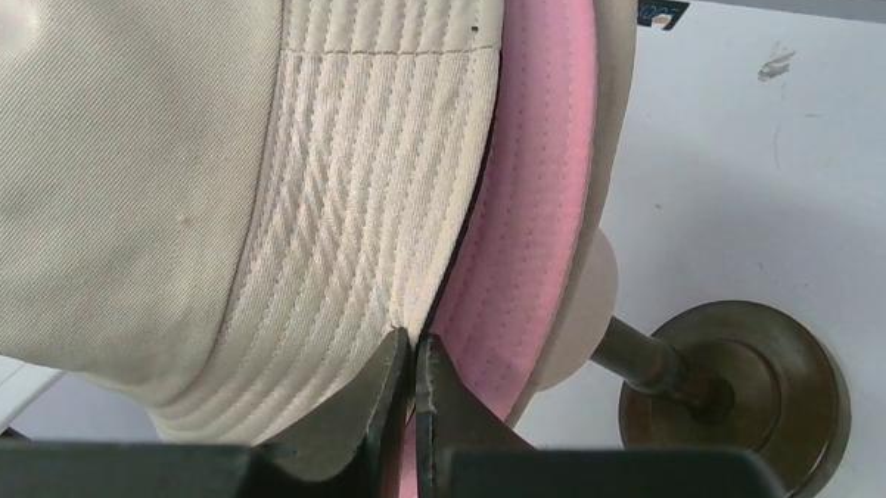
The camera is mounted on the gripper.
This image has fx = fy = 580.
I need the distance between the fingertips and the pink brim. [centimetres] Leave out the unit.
2.8
